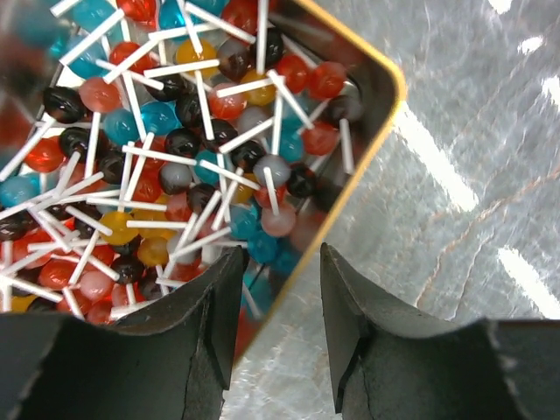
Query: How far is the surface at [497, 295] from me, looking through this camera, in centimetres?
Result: 18.7 cm
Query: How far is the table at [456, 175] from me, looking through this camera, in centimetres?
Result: 16.6 cm
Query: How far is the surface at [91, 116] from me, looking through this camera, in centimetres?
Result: 14.5 cm
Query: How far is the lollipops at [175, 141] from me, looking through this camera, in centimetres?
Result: 13.9 cm
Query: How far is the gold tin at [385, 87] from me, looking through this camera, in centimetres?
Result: 13.5 cm
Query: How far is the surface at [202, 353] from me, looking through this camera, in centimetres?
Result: 7.6 cm
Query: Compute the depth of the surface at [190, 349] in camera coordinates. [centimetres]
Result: 6.6 cm
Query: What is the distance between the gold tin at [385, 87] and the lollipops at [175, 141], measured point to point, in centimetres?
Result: 8.7 cm
